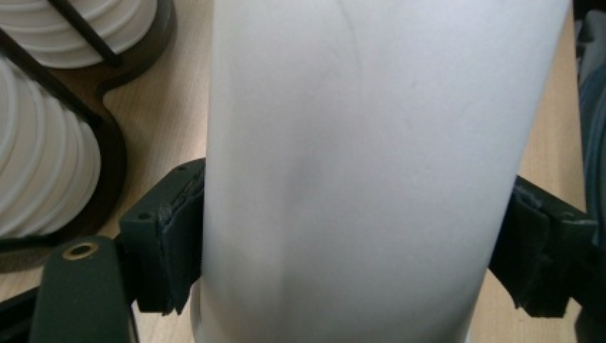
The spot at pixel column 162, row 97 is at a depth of 0.19 metres.
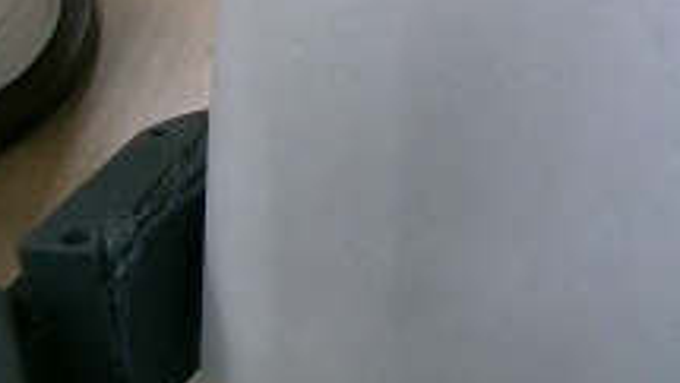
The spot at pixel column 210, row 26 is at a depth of 0.23 metres.
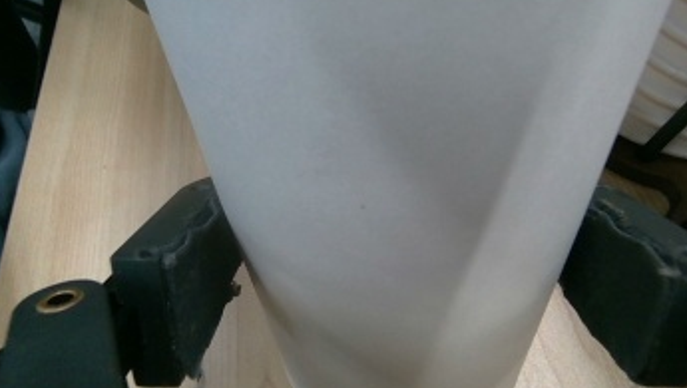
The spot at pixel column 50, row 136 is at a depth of 0.25 metres.
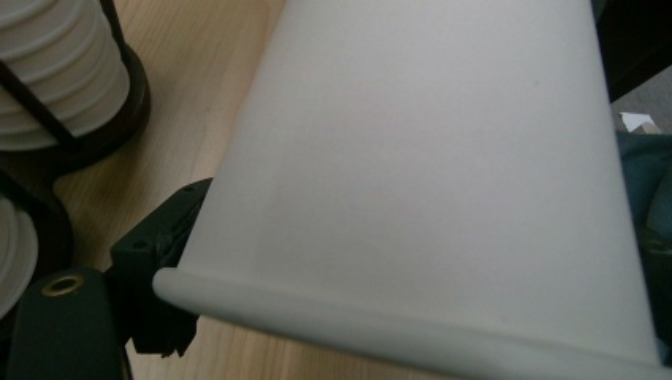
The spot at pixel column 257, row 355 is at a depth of 0.17 metres.
